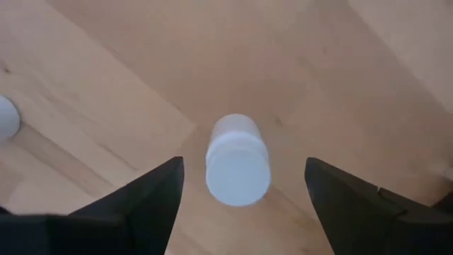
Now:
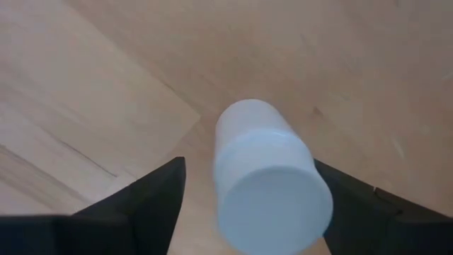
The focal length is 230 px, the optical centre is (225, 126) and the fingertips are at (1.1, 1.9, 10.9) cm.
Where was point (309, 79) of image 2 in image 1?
[272, 96]
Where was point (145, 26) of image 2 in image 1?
[159, 64]
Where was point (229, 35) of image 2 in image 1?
[215, 69]
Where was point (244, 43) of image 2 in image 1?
[226, 74]
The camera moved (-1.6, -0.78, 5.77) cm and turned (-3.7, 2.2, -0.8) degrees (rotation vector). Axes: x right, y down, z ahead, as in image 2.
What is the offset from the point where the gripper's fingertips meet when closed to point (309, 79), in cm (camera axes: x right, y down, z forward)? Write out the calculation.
Match in image 1: (272, 96)
Lens distortion: small
Corrected for the turn = (272, 96) rotated by (3.7, -2.2, 0.8) degrees = (264, 82)
Shift in x = 264 - 309 = -45 px
Pixels from centre = 264 - 225 = 39 px
Depth = (focal length * move right - pixels from centre * move ahead) / shift = (230 * (-1.6) - 39 * 5.77) / (-45) = (-368 - 225.03) / (-45) = -593.03 / (-45) = 13.2 cm
Right of the camera = (x - centre x) * depth / focal length = (309 - 225) * 13.2 / 230 = 4.8 cm
Down from the camera = (y - centre y) * depth / focal length = (79 - 126) * 13.2 / 230 = -2.7 cm
From the fingertips = (right, down, depth) - fingertips = (4.8, -2.7, 13.2) - (1.1, 1.9, 10.9) = (3.7, -4.6, 2.3) cm
Would the fingertips close on that exact spot? no
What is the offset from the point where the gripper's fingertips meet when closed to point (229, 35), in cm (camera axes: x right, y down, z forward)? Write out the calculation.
Match in image 1: (215, 69)
Lens distortion: small
Corrected for the turn = (215, 69) rotated by (3.7, -2.2, 0.8) degrees = (207, 53)
Shift in x = 207 - 229 = -22 px
Pixels from centre = 207 - 225 = -18 px
Depth = (focal length * move right - pixels from centre * move ahead) / shift = (230 * (-1.6) - (-18) * 5.77) / (-22) = (-368 - (-103.86)) / (-22) = -264.14 / (-22) = 12.0 cm
Right of the camera = (x - centre x) * depth / focal length = (229 - 225) * 12.0 / 230 = 0.2 cm
Down from the camera = (y - centre y) * depth / focal length = (35 - 126) * 12.0 / 230 = -4.7 cm
From the fingertips = (right, down, depth) - fingertips = (0.2, -4.7, 12.0) - (1.1, 1.9, 10.9) = (-0.9, -6.6, 1.1) cm
Would the fingertips close on that exact spot? no
